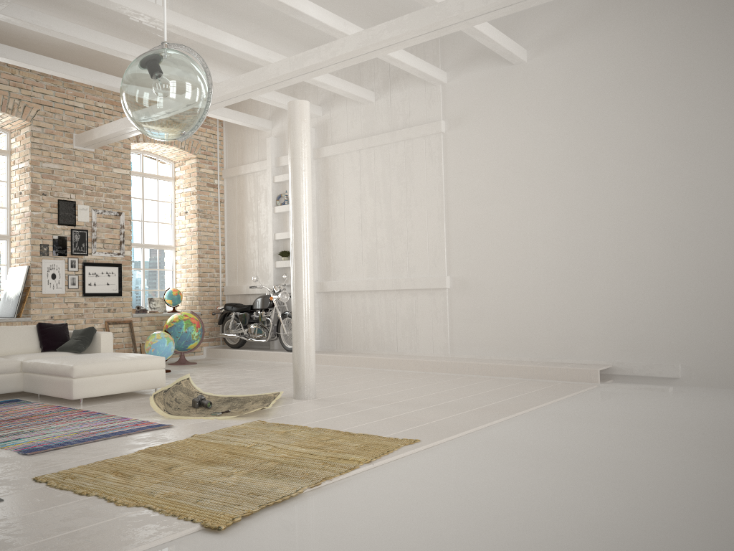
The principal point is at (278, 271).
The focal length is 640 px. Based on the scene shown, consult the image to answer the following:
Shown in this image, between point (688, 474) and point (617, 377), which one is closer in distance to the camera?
point (688, 474)

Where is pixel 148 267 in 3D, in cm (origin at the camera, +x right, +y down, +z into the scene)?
(-241, -9, 1175)

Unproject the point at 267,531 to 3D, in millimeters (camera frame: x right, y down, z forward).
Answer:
(-50, 1162, 2869)

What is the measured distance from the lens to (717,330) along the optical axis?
22.8 ft

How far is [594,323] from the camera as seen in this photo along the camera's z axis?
780cm

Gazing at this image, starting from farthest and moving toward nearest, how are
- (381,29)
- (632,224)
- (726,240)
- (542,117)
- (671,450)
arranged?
1. (542,117)
2. (632,224)
3. (726,240)
4. (381,29)
5. (671,450)

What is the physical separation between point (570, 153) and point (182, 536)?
7.14 metres

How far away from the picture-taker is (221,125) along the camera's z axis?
484 inches

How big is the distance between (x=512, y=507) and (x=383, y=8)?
6.91 metres

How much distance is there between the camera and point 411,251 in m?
9.52

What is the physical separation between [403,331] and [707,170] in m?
4.33

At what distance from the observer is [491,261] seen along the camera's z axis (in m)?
8.69

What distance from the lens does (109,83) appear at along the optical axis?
9.04 metres

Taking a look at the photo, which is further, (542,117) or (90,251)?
(90,251)

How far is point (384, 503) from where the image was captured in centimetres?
323

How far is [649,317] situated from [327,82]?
5141 millimetres

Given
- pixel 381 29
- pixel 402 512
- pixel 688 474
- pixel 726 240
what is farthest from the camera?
pixel 726 240

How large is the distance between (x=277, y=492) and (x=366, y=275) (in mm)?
6928

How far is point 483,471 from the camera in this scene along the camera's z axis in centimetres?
378

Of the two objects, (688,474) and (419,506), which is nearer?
(419,506)

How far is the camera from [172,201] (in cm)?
1221

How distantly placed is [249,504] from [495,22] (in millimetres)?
7836

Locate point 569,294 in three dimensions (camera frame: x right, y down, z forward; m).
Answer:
(3.64, 0.28, 8.00)
